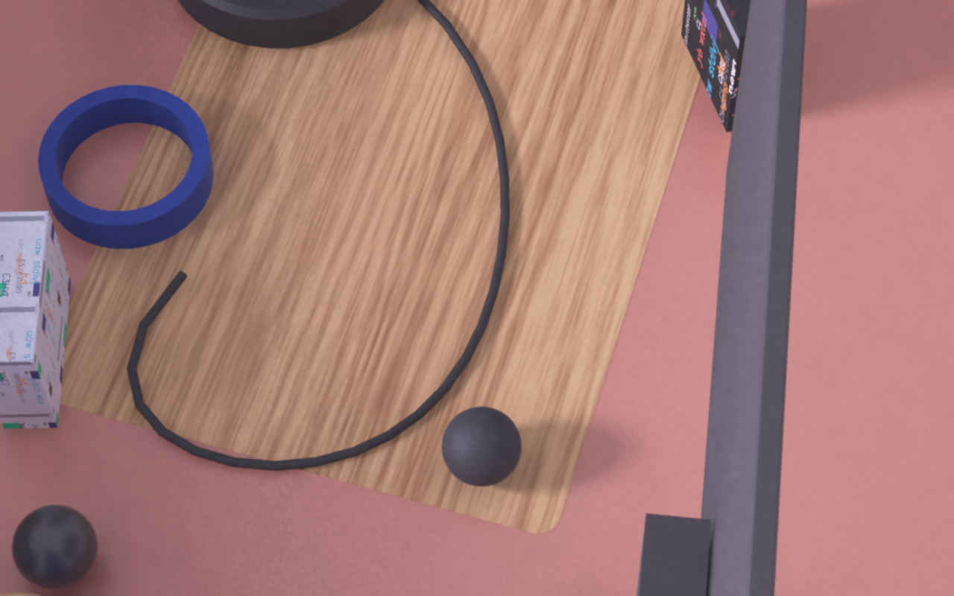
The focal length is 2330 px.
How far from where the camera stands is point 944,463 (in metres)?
1.214

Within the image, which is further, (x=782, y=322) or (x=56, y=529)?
(x=56, y=529)

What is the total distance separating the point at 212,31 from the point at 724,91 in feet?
0.987

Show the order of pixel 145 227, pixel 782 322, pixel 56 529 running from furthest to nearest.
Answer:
pixel 145 227 > pixel 56 529 > pixel 782 322

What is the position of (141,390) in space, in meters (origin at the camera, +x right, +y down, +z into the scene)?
(-0.178, 0.049, 1.238)

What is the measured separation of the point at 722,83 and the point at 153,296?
0.338 meters

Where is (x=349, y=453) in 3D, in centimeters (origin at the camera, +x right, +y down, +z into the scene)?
(-6.6, 8.1, 121.5)

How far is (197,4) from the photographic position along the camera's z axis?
4.414ft

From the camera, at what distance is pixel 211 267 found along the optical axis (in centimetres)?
128.1

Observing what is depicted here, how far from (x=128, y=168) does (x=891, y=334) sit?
17.10 inches

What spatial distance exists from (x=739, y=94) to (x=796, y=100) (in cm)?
33.4

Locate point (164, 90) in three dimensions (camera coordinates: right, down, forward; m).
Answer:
(-0.176, -0.117, 1.314)

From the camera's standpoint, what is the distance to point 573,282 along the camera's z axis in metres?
1.273

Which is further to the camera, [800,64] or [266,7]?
[266,7]

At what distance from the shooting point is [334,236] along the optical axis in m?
1.290

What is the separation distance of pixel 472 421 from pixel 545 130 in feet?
0.710

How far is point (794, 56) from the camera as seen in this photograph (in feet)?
2.419

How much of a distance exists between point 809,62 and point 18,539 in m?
0.528

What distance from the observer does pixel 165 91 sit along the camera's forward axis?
131.3 cm

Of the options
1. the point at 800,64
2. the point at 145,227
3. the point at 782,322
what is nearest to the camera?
the point at 782,322

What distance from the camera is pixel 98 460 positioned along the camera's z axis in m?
1.221

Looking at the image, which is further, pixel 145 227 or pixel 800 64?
pixel 145 227

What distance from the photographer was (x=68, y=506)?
117.1 cm
